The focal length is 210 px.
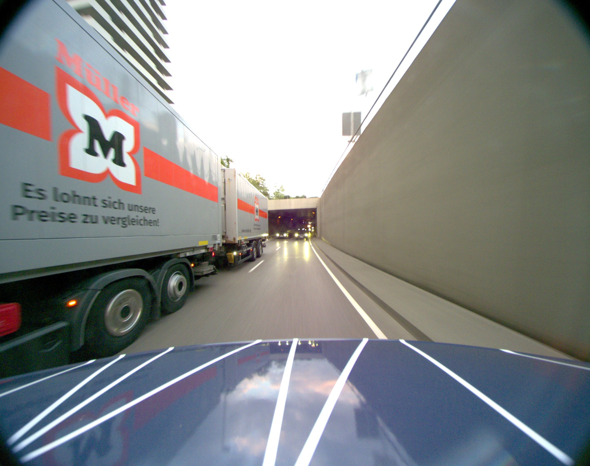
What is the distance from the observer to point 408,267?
4.82 meters

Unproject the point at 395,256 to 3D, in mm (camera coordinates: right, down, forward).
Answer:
(2581, 540, 5383)

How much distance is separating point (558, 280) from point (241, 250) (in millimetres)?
8203

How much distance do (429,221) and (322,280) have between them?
4094mm

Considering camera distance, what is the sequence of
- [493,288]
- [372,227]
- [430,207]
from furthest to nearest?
1. [372,227]
2. [430,207]
3. [493,288]

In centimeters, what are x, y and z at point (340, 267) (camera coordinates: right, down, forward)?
(188, 136, 879)

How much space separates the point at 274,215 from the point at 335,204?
3100 centimetres

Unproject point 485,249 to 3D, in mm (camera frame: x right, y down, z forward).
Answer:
(2590, 187, 2834)

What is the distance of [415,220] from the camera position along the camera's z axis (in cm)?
456

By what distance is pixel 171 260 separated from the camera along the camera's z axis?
392cm

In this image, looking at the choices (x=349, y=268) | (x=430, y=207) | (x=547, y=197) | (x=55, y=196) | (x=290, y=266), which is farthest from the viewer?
(x=290, y=266)

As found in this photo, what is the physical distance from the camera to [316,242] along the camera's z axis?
24595 millimetres

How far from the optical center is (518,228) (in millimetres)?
2414

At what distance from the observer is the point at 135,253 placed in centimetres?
299

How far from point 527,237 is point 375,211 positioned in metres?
4.69

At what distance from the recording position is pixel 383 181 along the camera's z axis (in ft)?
20.7

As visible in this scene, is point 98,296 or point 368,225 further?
point 368,225

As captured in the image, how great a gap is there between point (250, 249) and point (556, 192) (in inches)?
376

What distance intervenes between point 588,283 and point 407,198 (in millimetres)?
3330

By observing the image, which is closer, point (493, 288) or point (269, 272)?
point (493, 288)

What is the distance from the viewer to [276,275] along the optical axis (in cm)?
795

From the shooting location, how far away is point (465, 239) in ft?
10.4
